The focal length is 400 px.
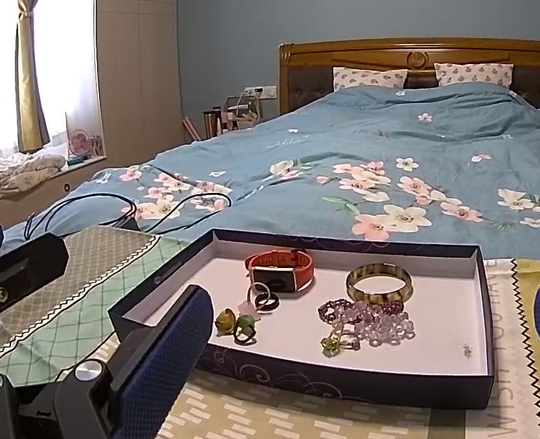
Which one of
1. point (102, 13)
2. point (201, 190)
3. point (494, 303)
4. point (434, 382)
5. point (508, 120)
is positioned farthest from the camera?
point (102, 13)

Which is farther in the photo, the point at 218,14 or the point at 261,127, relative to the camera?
the point at 218,14

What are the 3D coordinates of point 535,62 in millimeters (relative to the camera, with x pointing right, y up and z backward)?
(1421, 857, -1693)

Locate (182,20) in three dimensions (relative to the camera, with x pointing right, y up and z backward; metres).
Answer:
(-0.760, 1.507, -2.807)

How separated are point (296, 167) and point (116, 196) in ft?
1.627

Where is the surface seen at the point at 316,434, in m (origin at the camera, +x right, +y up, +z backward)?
(0.021, -0.134, -0.221)

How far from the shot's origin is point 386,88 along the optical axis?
6.525ft

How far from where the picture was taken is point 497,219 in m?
0.654

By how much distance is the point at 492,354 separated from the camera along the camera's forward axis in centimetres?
21.6

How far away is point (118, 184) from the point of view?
3.709ft

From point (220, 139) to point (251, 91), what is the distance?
50.03 inches

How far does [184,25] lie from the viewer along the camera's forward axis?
2.818 meters

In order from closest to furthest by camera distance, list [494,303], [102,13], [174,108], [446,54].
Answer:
[494,303] → [446,54] → [102,13] → [174,108]

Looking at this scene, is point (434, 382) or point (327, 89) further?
point (327, 89)

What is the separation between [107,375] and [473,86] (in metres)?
2.075

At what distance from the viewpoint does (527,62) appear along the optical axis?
1714 mm

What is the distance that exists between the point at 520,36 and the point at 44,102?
3.052m

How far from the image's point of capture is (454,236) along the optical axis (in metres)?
0.583

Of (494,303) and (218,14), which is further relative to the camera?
(218,14)

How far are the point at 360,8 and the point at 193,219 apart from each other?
194.1cm

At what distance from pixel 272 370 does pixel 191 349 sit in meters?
0.166

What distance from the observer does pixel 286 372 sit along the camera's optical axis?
0.252 m

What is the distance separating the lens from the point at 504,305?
29.9 centimetres
